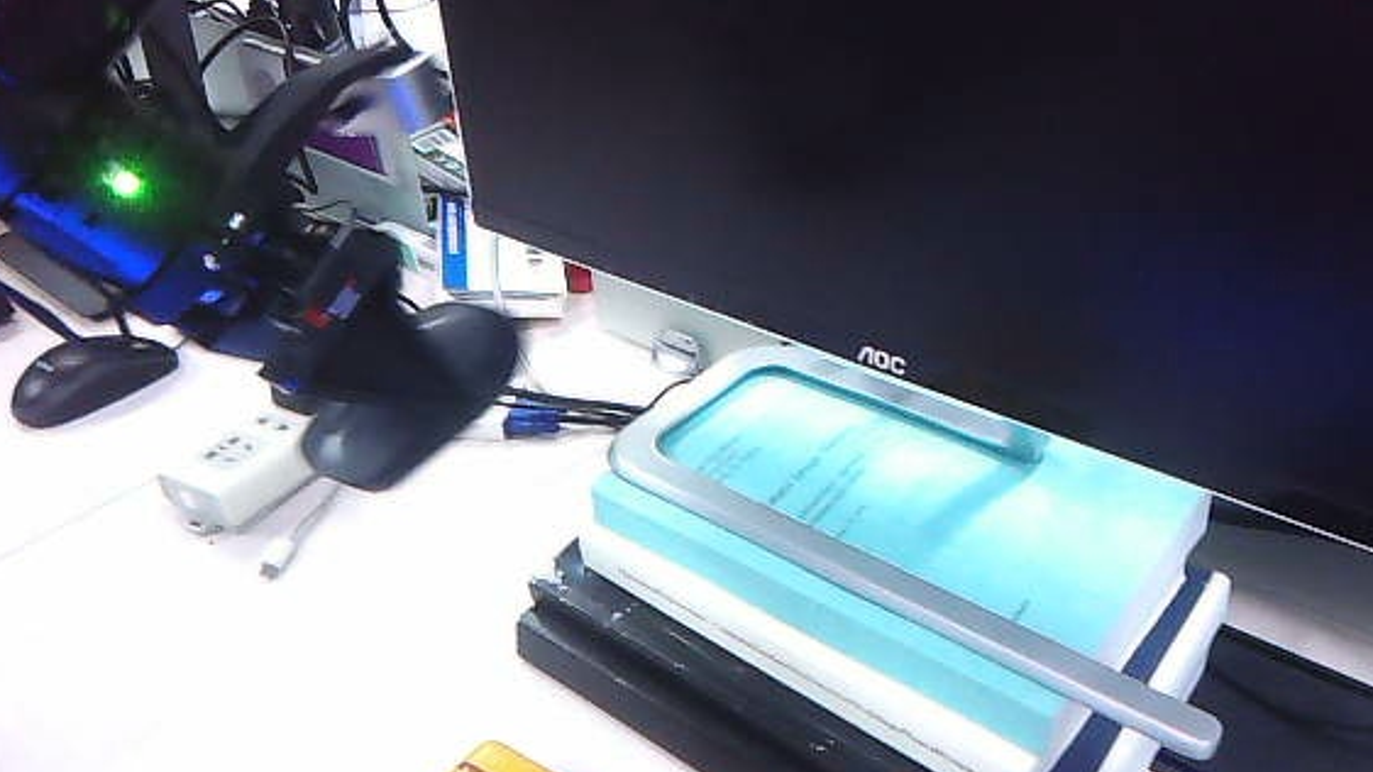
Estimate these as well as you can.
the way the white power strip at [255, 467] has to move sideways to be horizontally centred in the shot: right.
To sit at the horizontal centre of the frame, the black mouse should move right.
